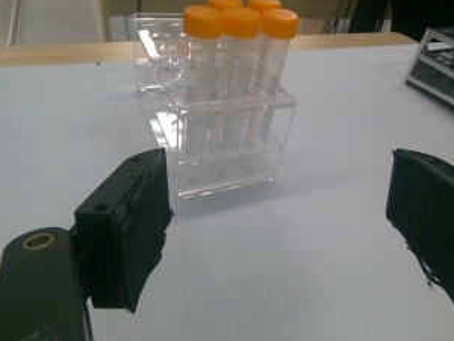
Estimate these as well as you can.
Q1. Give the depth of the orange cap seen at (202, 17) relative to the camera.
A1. About 16.7 cm.

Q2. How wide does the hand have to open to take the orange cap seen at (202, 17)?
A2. About 2.0 cm.

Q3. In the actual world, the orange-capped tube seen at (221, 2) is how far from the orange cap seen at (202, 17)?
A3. About 2.9 cm.

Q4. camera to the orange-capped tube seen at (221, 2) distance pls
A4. About 18.8 cm.

